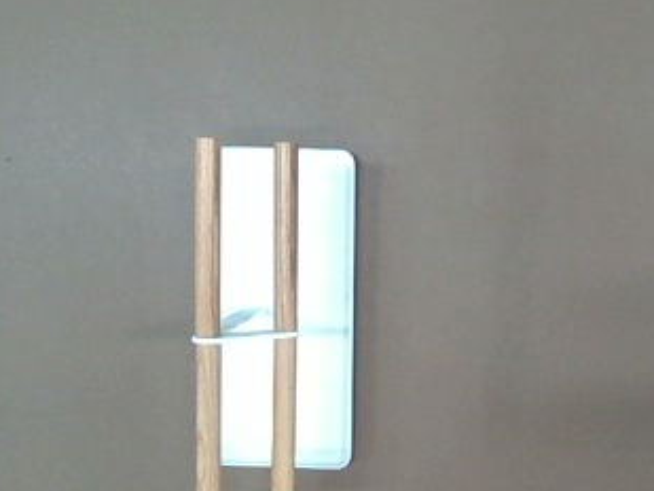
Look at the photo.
What distance separates the spot at 453,58 from the rack at 278,331, in centimetres? Roughly is fine. Don't use digits. -> Twenty-four centimetres.
camera to the spot at 453,58 distance pls
Use centimetres. Roughly is fine. Don't use digits. -> Sixty-one centimetres.
What's the 3D distance the spot at 489,108 to the spot at 551,142, in centimetres? Roughly is fine. Don't use digits. -> Five centimetres.
How far is the spot at 386,164 to the spot at 242,30, in centimetres? Roughly is fine. Don't use digits. -> Fourteen centimetres.
